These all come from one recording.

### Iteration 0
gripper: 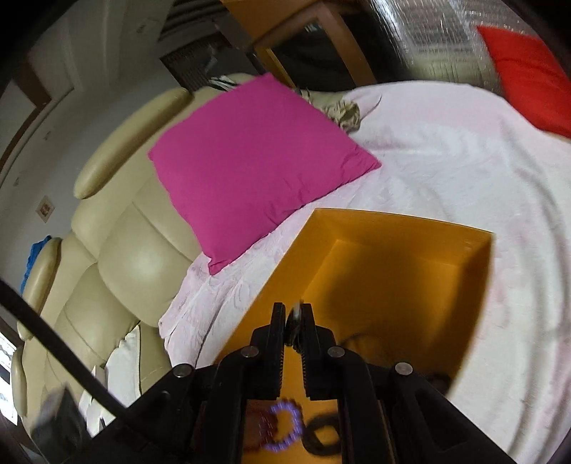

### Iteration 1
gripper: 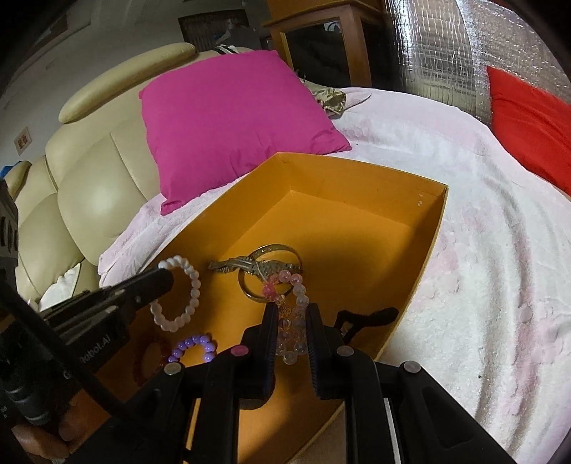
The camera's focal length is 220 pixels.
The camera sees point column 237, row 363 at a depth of 7 cm.
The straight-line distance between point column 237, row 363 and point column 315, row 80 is 99 cm.
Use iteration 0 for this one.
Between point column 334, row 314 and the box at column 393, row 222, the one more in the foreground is the box at column 393, row 222.
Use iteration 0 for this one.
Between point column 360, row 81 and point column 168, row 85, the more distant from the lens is point column 168, row 85.
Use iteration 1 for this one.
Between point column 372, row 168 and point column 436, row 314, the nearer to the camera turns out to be point column 436, row 314.
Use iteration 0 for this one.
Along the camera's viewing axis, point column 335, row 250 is 28 cm out.
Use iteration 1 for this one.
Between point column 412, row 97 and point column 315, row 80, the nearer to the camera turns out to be point column 412, row 97.
